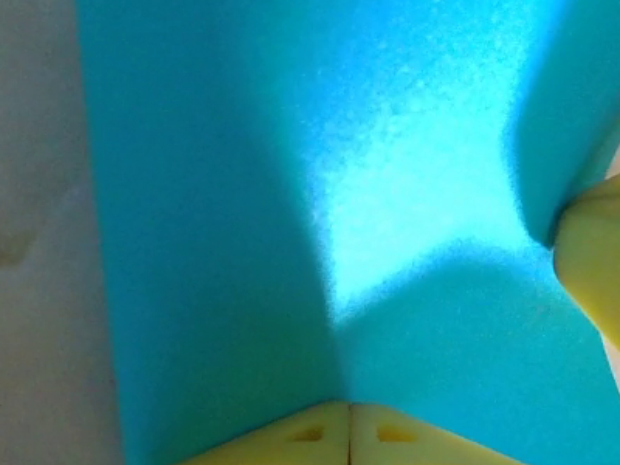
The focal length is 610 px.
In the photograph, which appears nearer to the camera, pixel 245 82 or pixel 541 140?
pixel 245 82

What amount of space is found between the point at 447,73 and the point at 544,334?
0.060 metres

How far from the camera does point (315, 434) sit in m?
0.082

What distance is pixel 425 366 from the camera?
100mm

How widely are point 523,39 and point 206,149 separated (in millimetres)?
54

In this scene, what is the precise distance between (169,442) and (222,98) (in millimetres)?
42

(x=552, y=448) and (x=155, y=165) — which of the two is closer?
(x=155, y=165)

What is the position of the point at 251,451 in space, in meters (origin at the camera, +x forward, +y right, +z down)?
(0.077, -0.007, 0.027)

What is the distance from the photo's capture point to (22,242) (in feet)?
0.206

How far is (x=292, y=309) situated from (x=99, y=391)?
0.025m

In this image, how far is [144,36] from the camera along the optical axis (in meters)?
0.061

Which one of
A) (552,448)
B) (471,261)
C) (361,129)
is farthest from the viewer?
(552,448)

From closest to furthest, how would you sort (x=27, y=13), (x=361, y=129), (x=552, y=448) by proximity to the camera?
(x=27, y=13)
(x=361, y=129)
(x=552, y=448)

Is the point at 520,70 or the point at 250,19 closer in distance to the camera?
the point at 250,19

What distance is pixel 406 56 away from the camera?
79mm

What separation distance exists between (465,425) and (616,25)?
0.077 metres

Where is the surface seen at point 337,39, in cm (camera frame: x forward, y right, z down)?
(7.2, 0.3, -2.3)

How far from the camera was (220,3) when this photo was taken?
0.207ft

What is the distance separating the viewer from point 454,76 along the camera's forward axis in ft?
0.279

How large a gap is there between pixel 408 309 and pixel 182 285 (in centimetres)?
3.8

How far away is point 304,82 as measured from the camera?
0.072 metres

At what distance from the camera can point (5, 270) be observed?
6.3cm

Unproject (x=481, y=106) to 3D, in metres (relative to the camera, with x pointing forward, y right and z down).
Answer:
(0.090, 0.026, -0.019)
